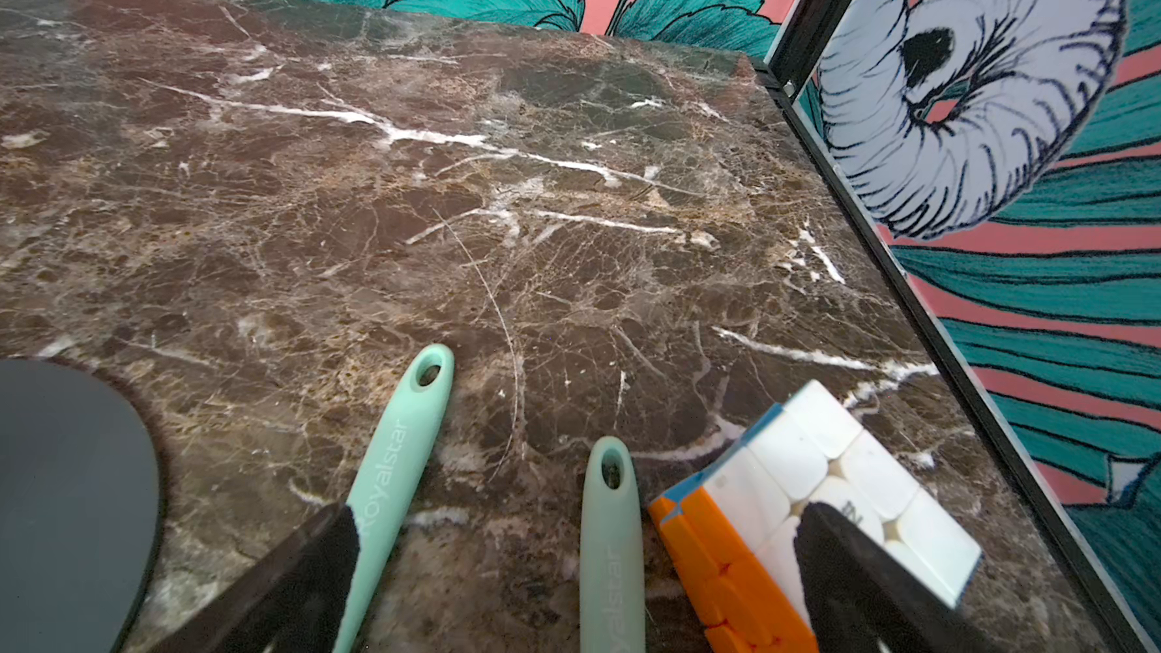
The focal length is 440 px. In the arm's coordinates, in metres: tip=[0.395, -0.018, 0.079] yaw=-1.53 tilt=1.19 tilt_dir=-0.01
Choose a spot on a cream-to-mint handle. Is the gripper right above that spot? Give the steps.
Cream-to-mint handle: at (407, 429)
Going straight down, the gripper lands at: (547, 578)
Gap right in the image ≈ -0.053 m
Gap up in the image ≈ 0.037 m
Image right, in the arm's axes = (cos(yaw), sin(yaw)) = (cos(-1.53), sin(-1.53)) = (0.041, -0.999)
Image up, in the arm's axes = (-sin(yaw), cos(yaw)) = (0.999, 0.041)
Move = gap right · image right + gap up · image up = -0.053 · (0.041, -0.999) + 0.037 · (0.999, 0.041) = (0.035, 0.054) m
Goal = tip + move = (0.395, -0.018) + (0.035, 0.054) = (0.430, 0.036) m
Length of the move = √(0.035² + 0.054²) = 0.064 m
Lined up (within 0.02 m)? 0.064 ≥ 0.02, so no
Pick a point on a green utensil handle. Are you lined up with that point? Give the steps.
Green utensil handle: at (611, 540)
Going straight down, the gripper lands at: (547, 578)
Gap right in the image ≈ 0.019 m
Gap up in the image ≈ 0.008 m
Image right, in the arm's axes = (cos(yaw), sin(yaw)) = (cos(-1.53), sin(-1.53)) = (0.041, -0.999)
Image up, in the arm's axes = (-sin(yaw), cos(yaw)) = (0.999, 0.041)
Move = gap right · image right + gap up · image up = 0.019 · (0.041, -0.999) + 0.008 · (0.999, 0.041) = (0.009, -0.019) m
Goal = tip + move = (0.395, -0.018) + (0.009, -0.019) = (0.404, -0.037) m
Length of the move = √(0.009² + (-0.019)²) = 0.021 m
Lined up (within 0.02 m)? 0.021 ≥ 0.02, so no
